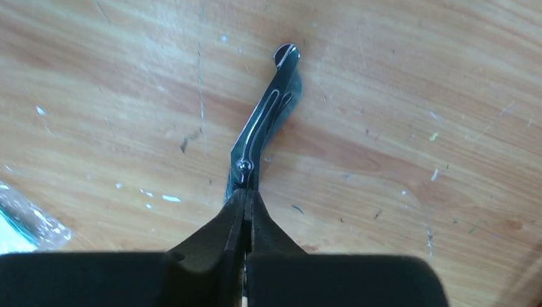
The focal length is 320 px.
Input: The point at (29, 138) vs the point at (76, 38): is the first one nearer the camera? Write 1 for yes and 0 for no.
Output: 0
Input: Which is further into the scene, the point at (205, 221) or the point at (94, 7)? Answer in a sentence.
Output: The point at (205, 221) is the more distant one.
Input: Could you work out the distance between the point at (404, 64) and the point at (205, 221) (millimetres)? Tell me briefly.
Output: Looks like 119mm.
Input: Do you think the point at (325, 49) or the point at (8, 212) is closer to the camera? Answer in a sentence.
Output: The point at (325, 49) is nearer the lens.
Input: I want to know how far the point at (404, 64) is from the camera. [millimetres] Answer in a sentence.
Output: Its depth is about 130mm.
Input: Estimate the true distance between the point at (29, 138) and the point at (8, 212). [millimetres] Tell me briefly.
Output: approx 48mm
